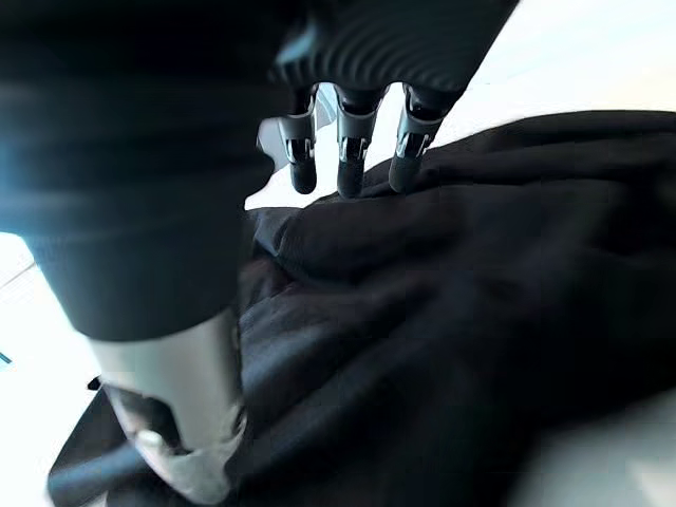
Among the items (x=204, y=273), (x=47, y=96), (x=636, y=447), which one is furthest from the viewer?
(x=636, y=447)

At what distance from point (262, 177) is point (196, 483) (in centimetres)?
10.4

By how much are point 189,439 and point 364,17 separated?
0.366 feet

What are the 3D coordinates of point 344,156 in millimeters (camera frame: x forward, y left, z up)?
(167, -8, 57)

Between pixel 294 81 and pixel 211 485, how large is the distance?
13.8 centimetres

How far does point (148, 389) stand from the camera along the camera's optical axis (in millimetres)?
75

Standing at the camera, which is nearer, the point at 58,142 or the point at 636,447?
the point at 58,142

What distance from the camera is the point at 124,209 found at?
5.5 cm

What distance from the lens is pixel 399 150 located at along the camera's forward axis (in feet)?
0.52

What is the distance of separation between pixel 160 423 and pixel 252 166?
0.07m

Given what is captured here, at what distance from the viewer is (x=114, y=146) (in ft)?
0.17

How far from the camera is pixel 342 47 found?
0.08 m

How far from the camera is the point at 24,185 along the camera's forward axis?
0.05 metres

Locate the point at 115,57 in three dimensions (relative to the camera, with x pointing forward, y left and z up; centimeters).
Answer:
(4.7, 3.2, 3.1)

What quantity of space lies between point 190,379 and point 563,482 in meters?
0.17

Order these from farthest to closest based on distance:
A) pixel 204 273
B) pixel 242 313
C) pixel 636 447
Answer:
pixel 242 313
pixel 636 447
pixel 204 273

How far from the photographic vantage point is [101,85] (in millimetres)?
48

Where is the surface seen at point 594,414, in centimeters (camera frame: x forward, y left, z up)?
(15.5, -12.9, -7.3)

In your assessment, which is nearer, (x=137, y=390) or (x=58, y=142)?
(x=58, y=142)

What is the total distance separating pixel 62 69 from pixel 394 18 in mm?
65

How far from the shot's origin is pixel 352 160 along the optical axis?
0.548ft

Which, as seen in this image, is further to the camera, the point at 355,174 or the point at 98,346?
the point at 355,174

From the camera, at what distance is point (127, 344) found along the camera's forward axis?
68mm
